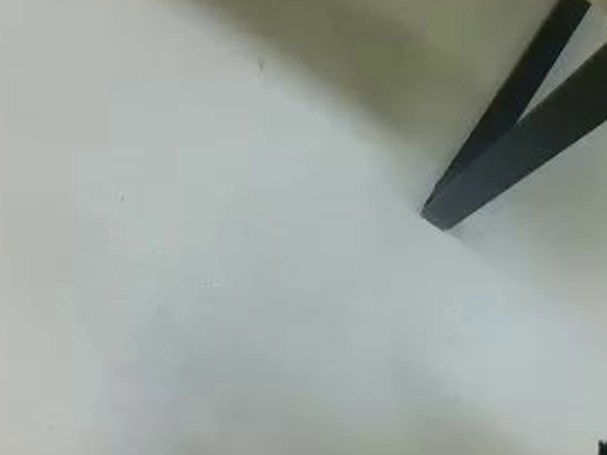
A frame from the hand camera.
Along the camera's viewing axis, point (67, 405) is 24.3 centimeters out.
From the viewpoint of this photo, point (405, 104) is 25.2 centimeters away.
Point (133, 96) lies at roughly 25.9 centimeters from the camera.
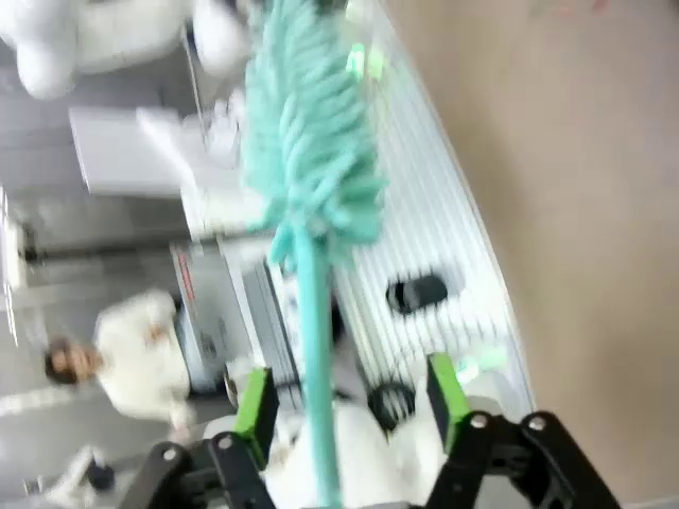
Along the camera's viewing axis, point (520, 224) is 49.1 centimeters out.
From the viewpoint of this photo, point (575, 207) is 41.7 centimeters away.
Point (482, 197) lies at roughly 53.8 centimeters from the camera.
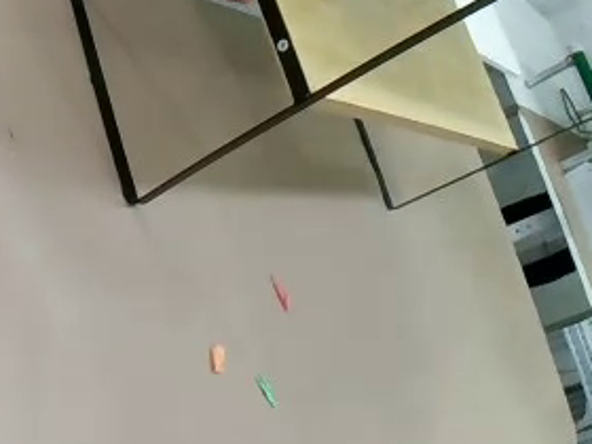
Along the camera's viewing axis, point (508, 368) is 103.6 centimeters out.
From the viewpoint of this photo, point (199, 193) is 62.2 centimeters away.
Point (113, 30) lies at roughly 61.9 centimeters from the camera.
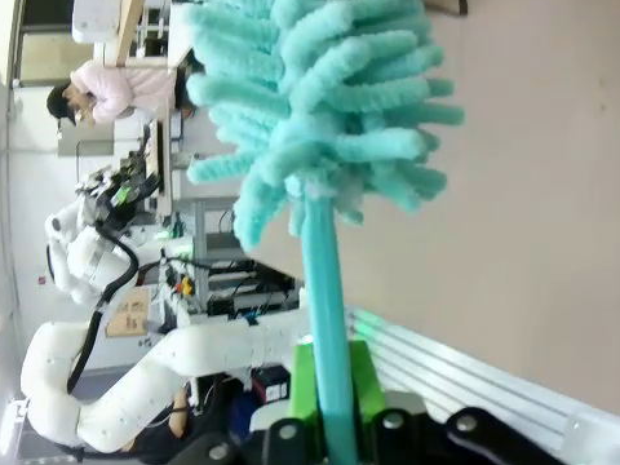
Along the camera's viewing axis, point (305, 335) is 105.0 centimeters out.
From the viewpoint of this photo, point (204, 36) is 11.9 centimeters away.
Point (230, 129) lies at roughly 12.9 centimeters from the camera.
